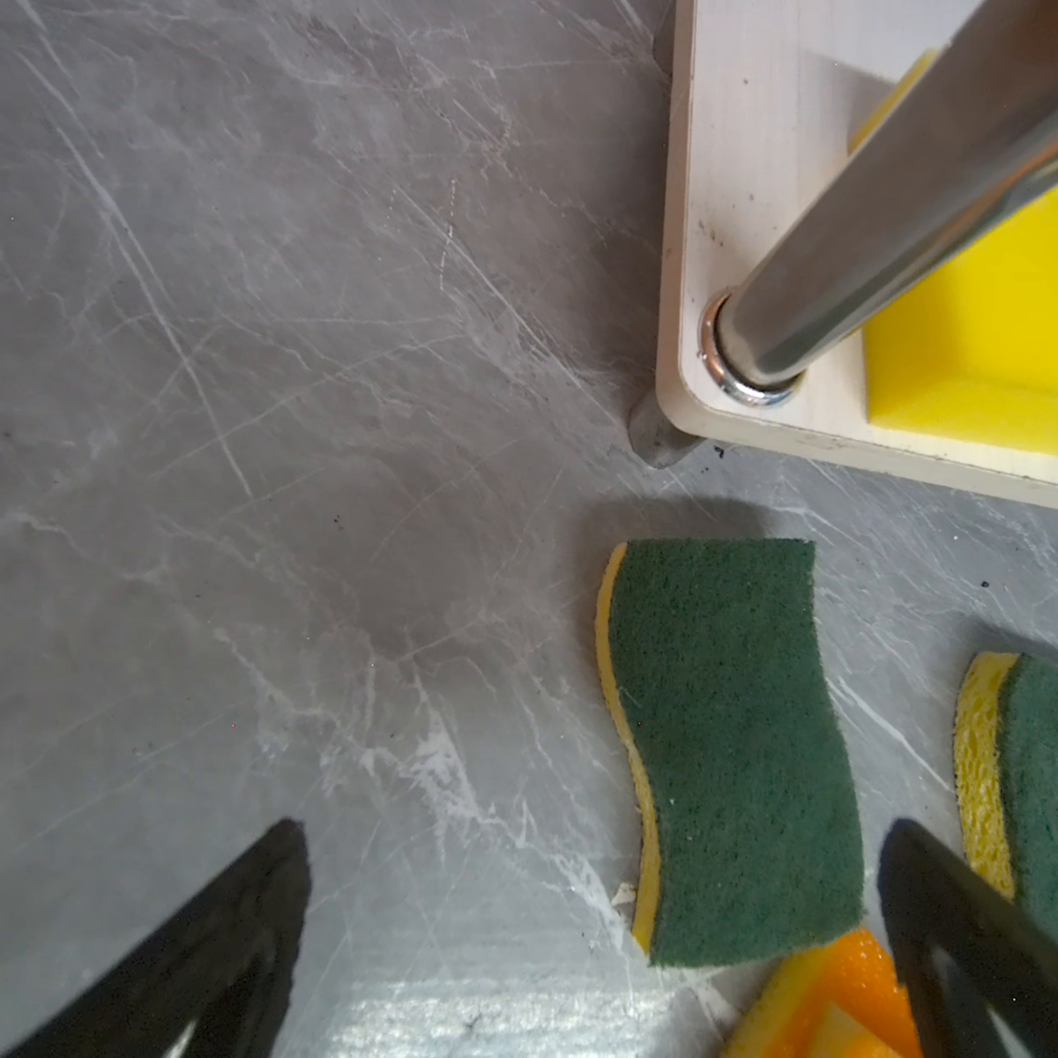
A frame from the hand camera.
Is the green sponge at 715,689's width bigger than 3.8 cm? (Y/N)
Answer:
Y.
What's the depth of the green sponge at 715,689 in this frame (centimeters)? Reply in plain English.
Answer:
Along the camera's viewing axis, the green sponge at 715,689 is 17.6 cm out.
